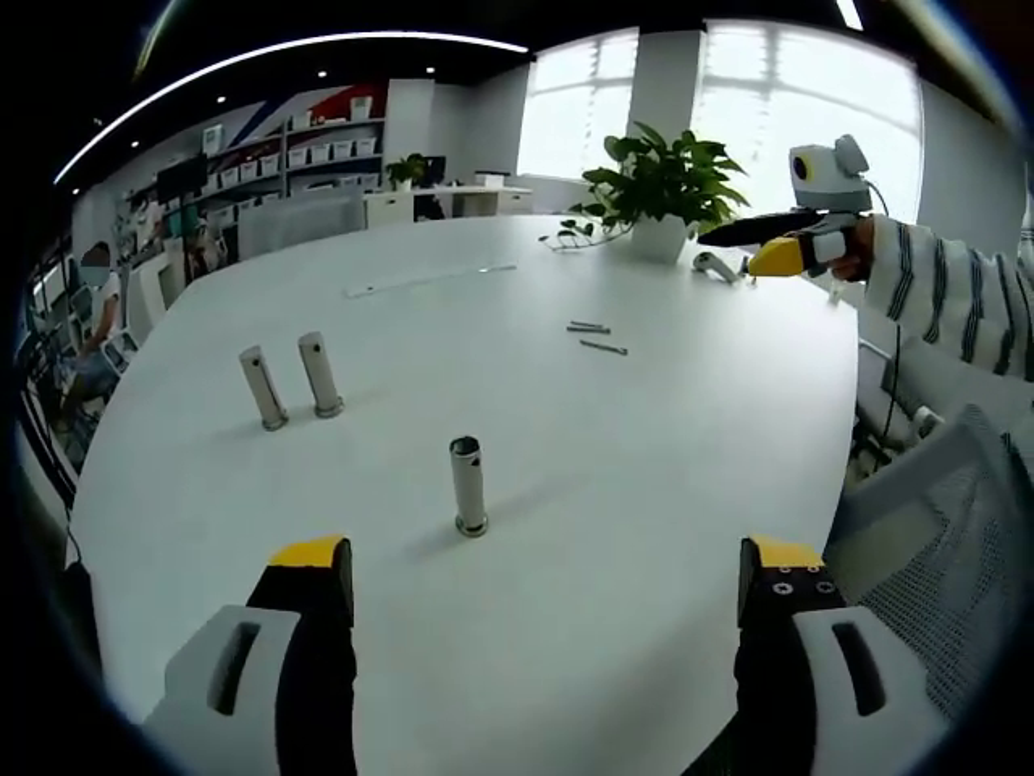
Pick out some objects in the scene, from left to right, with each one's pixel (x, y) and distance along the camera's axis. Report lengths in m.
white storage bin: [298, 157]; 2.906 m
white storage bin: [320, 152]; 3.085 m
white storage bin: [367, 146]; 3.461 m
white desk: [383, 209]; 2.316 m
green potted plant: [407, 170]; 2.533 m
white desk: [545, 472]; 0.215 m
green potted plant: [663, 193]; 0.633 m

